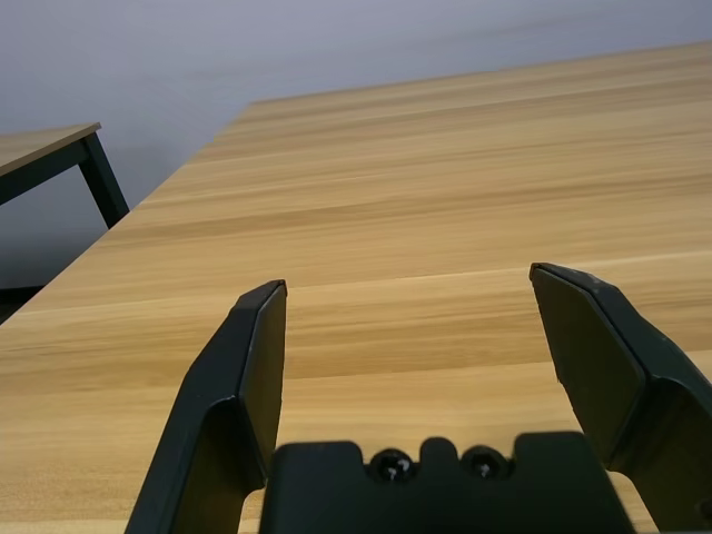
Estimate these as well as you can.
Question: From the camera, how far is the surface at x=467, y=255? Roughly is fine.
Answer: about 237 millimeters

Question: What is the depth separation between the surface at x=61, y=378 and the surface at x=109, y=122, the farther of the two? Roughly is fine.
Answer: about 700 millimeters

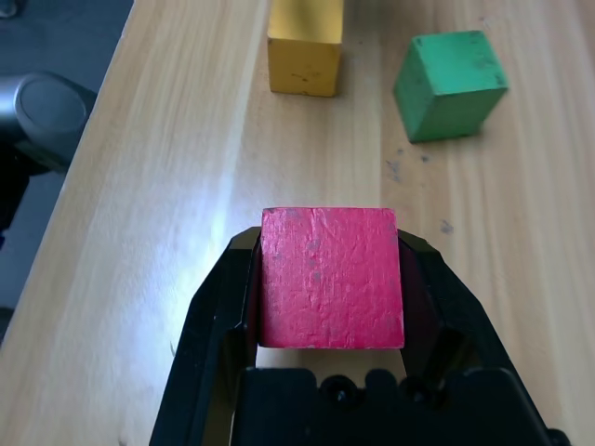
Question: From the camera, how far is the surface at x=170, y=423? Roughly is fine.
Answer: about 64 millimeters

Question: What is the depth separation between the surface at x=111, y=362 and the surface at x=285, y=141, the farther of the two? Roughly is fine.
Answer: about 41 millimeters

